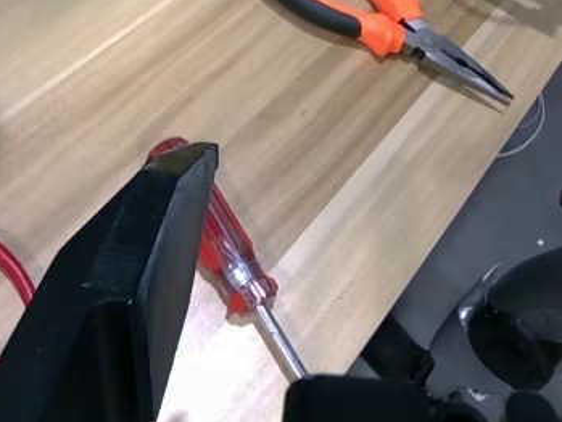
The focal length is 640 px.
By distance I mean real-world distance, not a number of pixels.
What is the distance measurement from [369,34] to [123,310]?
30.6cm

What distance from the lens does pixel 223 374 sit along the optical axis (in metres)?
0.28

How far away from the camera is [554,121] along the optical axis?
1122mm

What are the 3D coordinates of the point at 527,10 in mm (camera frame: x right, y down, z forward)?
(164, -134, 401)

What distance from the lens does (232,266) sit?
0.980 ft

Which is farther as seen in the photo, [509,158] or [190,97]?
[509,158]

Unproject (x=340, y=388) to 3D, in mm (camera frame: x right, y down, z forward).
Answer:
(6, 18, 66)

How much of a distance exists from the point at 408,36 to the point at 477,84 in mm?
49

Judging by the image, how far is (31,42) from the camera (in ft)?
1.16

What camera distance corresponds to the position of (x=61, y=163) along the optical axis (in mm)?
324

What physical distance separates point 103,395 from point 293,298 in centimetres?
21.4

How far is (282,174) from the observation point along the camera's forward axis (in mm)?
329

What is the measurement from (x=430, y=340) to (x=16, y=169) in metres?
0.73

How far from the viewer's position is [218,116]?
0.34 m

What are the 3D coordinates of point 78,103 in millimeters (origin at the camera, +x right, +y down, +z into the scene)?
(-105, -56, 340)

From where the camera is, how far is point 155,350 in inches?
3.70

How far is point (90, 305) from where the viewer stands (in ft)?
0.27

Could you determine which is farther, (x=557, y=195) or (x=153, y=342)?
(x=557, y=195)

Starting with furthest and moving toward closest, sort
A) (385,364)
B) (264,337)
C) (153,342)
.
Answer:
1. (385,364)
2. (264,337)
3. (153,342)

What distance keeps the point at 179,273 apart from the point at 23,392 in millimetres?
38

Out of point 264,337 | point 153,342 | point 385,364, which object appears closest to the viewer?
point 153,342

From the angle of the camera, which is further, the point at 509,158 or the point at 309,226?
the point at 509,158

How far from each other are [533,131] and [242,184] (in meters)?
0.92
